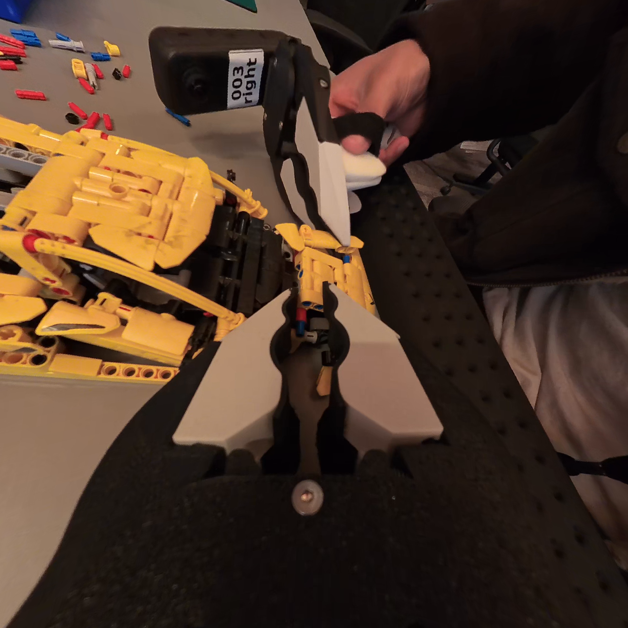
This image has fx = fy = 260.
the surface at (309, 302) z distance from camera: 141 mm
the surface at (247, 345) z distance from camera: 92 mm
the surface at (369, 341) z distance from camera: 95 mm
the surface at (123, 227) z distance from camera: 98 mm
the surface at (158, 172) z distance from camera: 115 mm
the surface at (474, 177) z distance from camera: 2024 mm
